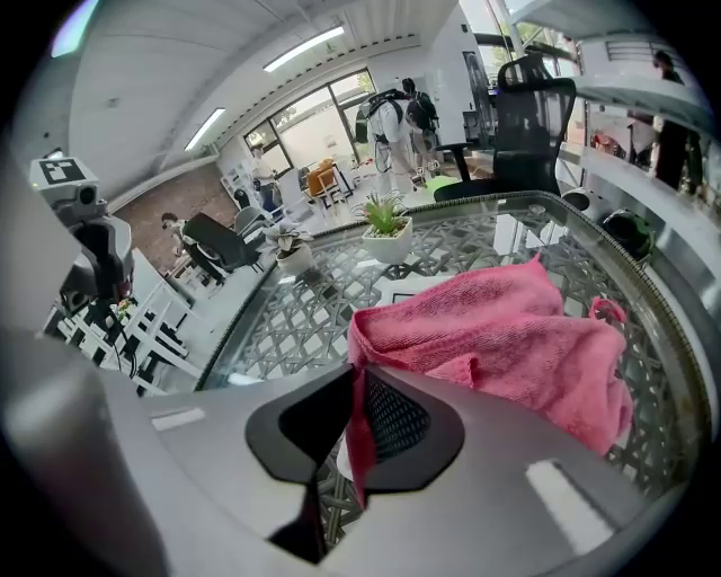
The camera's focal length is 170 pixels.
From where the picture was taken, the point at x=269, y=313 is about 10.0 in away.
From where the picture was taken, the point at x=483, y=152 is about 85.9 in away.
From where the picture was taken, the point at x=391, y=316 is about 4.5 in away.
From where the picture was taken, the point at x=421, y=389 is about 2.8 in away.
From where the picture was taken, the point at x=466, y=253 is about 8.2 in away.
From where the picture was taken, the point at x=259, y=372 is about 7.1 in away.
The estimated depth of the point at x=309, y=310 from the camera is 9.2 in.
